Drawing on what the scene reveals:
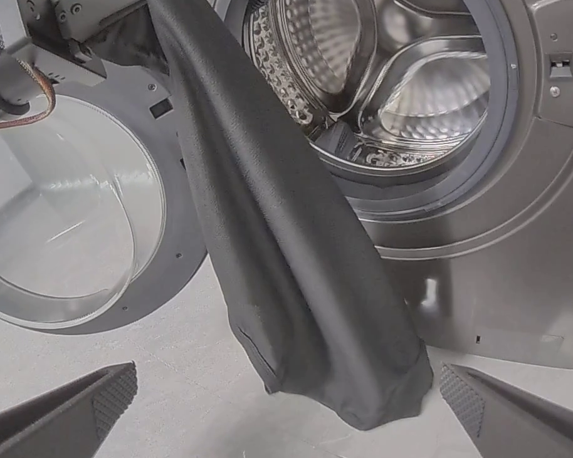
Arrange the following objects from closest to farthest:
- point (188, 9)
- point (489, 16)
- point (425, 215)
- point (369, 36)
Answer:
point (188, 9) < point (489, 16) < point (425, 215) < point (369, 36)

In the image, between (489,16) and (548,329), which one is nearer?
(489,16)

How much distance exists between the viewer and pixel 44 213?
386mm

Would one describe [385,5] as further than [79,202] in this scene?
Yes

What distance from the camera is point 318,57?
1.918 feet

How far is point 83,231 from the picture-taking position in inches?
16.55

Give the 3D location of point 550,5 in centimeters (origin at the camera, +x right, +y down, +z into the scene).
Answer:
(19.0, -15.5, 16.0)

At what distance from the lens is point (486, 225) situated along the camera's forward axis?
12.52 inches

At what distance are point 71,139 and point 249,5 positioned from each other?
277 mm

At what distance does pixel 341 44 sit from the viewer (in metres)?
0.549

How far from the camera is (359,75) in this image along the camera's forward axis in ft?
1.893

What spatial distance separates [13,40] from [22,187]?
0.324 metres

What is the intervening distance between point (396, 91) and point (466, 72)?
13.4cm

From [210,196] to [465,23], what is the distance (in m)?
0.489

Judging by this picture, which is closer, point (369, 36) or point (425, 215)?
point (425, 215)

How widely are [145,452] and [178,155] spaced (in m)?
0.603

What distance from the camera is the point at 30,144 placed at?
0.336 meters

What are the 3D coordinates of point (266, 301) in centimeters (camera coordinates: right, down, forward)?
(-1.6, 5.8, 26.2)

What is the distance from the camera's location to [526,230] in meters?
0.291

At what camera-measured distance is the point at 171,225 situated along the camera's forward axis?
0.454 metres

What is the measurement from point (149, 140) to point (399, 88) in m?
0.446

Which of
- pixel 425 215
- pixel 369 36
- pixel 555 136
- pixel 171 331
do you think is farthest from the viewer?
pixel 171 331

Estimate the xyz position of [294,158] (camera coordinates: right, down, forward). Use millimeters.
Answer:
(5, -47, 215)
